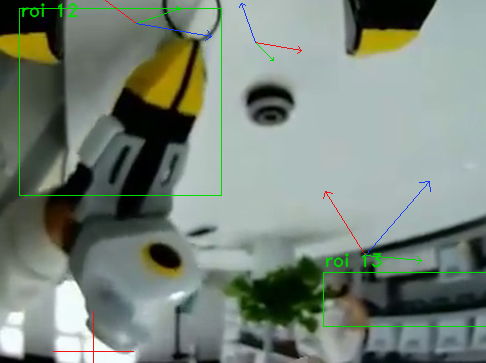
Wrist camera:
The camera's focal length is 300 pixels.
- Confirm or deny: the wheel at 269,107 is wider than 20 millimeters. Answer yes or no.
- yes
